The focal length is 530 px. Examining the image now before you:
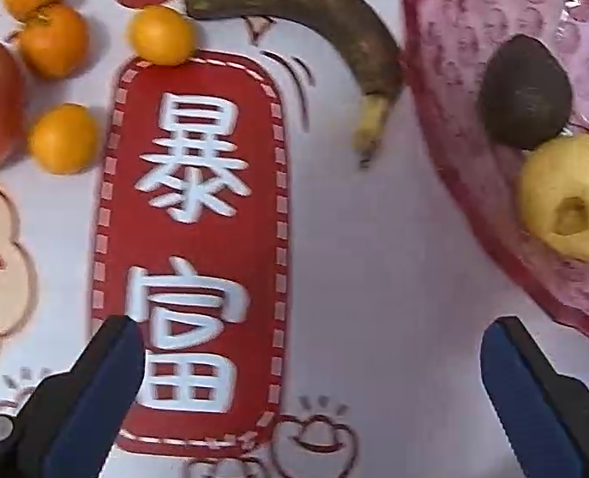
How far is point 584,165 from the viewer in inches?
9.25

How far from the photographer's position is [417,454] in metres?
0.248

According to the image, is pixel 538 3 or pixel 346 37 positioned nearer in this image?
pixel 346 37

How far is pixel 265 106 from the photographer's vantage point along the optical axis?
0.278 m

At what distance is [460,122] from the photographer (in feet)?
0.924

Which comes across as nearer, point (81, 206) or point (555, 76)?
point (81, 206)

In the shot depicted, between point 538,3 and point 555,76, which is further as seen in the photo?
point 538,3

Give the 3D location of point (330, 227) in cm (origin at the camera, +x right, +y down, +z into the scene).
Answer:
(1.8, -0.6, 26.9)

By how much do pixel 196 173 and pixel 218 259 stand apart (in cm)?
4.5

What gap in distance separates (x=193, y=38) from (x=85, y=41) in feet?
0.189

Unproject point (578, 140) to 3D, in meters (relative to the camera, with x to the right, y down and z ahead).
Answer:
(0.147, -0.048, 0.242)

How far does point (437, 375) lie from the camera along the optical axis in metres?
0.261

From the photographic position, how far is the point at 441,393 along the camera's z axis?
0.851 feet

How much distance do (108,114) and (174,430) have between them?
160 mm

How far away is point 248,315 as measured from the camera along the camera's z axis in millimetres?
248

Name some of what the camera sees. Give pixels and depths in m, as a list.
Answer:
- blackened banana (310, 18): 0.283 m
- yellow pear (580, 198): 0.237 m
- dark avocado (526, 104): 0.260 m

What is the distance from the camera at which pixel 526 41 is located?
28.1 cm

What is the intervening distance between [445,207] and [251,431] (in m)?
0.159
